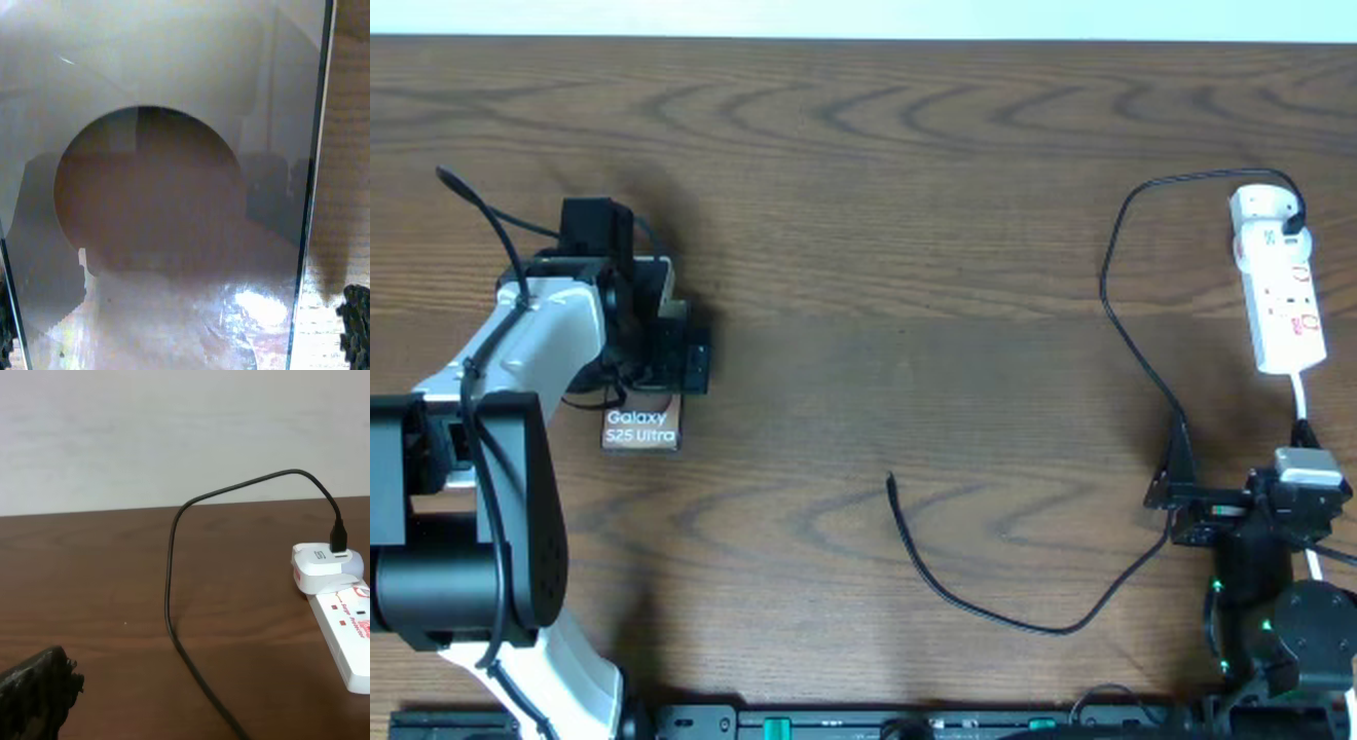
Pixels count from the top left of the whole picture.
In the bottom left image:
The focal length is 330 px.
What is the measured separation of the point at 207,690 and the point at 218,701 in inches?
0.55

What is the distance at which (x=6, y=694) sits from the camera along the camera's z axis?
0.077 meters

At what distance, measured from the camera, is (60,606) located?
0.402 m

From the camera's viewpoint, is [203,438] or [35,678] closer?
[35,678]

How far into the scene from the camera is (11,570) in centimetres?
48.3

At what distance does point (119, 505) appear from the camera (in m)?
0.624

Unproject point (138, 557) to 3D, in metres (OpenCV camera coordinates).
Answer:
(-0.062, 0.003, 0.475)

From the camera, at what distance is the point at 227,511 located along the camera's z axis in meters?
0.577

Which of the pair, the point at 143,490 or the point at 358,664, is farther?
the point at 143,490

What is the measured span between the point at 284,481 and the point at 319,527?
0.137 m

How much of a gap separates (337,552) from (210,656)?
16.3 cm

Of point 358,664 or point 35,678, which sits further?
point 358,664

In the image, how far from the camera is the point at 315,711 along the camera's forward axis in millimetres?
243

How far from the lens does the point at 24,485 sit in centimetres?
61.5

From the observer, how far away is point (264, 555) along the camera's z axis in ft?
1.449

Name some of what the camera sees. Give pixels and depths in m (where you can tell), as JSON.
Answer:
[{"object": "charger cable", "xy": [169, 575]}, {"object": "socket", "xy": [357, 631], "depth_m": 0.274}]

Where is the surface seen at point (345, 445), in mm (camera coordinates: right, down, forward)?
(281, -192, 547)
